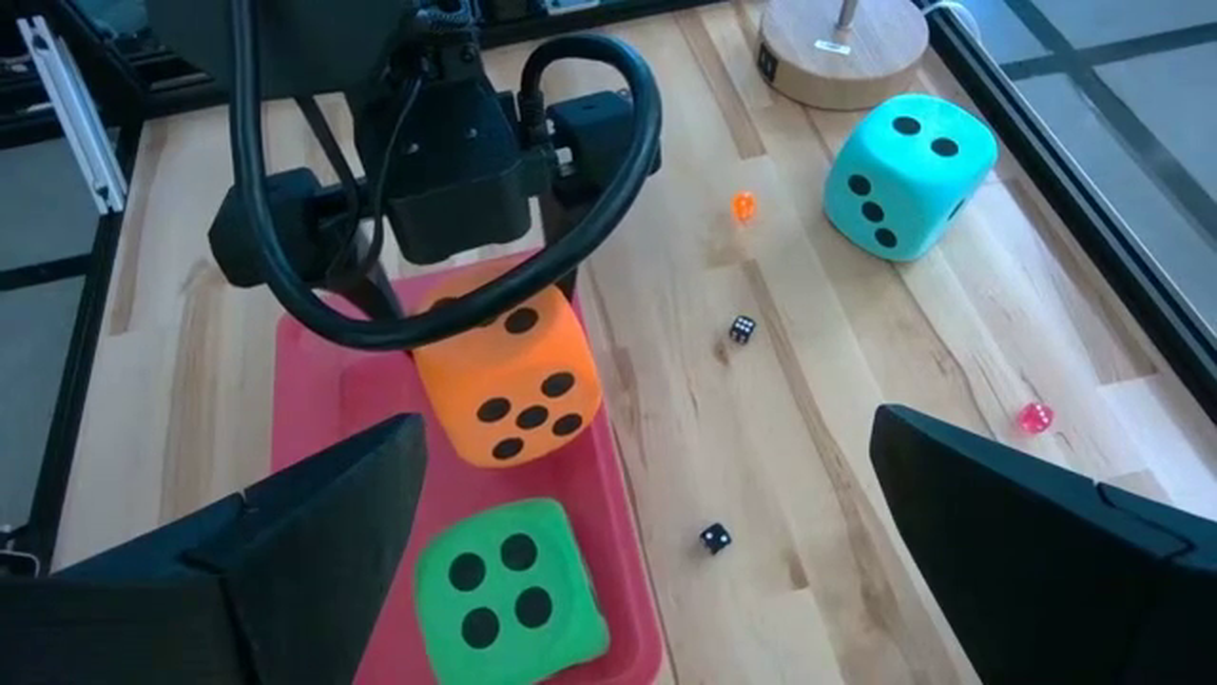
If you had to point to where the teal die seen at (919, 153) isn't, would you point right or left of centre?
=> left
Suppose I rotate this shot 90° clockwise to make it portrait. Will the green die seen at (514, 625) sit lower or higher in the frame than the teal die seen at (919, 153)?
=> higher
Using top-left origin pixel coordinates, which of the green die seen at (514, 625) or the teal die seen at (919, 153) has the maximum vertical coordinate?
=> the green die
